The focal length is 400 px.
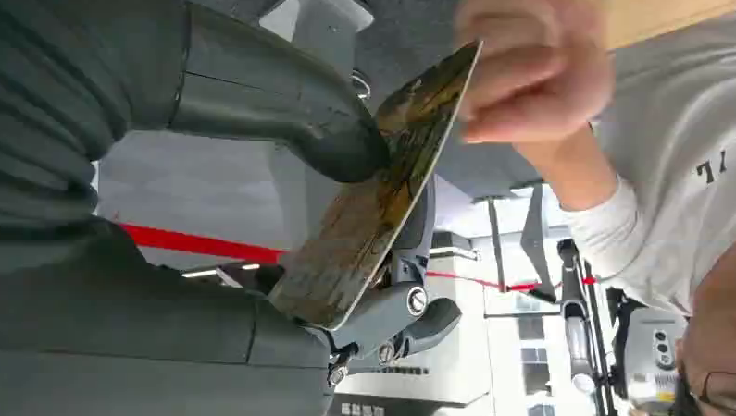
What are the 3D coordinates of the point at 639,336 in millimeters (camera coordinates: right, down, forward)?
(958, 457, 1385)

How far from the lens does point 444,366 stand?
4.132 m

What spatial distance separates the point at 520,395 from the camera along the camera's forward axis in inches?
181.89

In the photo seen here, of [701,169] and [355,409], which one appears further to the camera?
[355,409]

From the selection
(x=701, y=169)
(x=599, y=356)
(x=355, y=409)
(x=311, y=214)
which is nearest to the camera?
(x=701, y=169)

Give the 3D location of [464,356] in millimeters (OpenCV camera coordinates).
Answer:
(1028, 1590, 4236)

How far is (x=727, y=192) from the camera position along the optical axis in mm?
566

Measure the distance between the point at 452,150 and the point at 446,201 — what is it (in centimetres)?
109.6

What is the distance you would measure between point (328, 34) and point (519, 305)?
446.8 cm

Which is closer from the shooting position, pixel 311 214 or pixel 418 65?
pixel 311 214

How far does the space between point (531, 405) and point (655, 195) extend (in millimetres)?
4794

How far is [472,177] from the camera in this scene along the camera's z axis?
3.192 meters

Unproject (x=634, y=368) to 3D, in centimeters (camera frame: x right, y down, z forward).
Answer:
(93.5, 56.4, 137.3)

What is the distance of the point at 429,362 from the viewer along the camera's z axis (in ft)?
13.793

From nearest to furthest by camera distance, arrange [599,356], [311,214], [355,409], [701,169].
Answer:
[701,169], [311,214], [599,356], [355,409]

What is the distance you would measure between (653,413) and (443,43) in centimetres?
154.4

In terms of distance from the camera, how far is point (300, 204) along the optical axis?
1146mm

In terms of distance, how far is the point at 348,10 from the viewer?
1.352 metres

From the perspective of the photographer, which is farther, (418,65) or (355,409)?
(355,409)

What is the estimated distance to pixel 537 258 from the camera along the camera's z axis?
3117mm

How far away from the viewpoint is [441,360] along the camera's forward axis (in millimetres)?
4164

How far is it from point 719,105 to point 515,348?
4754mm

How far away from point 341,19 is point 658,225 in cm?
114.5
